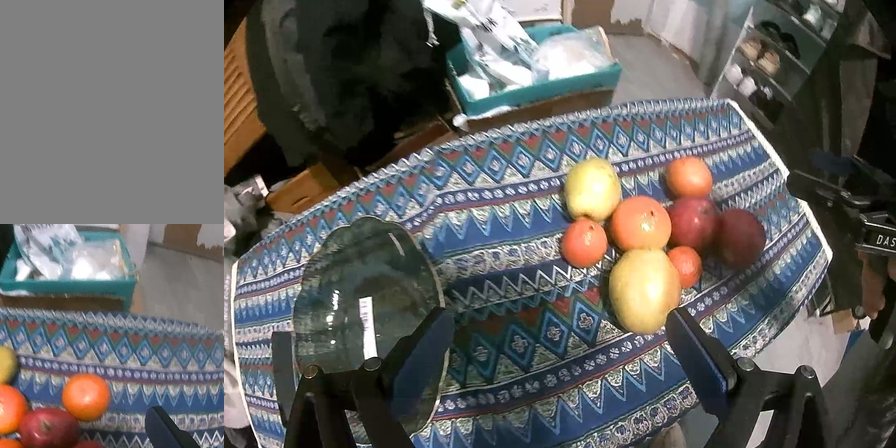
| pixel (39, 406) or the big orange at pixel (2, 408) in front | The big orange at pixel (2, 408) |
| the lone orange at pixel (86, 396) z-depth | 0.254 m |
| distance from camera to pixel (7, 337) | 0.339 m |
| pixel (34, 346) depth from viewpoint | 0.337 m |
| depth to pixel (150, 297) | 1.119 m |
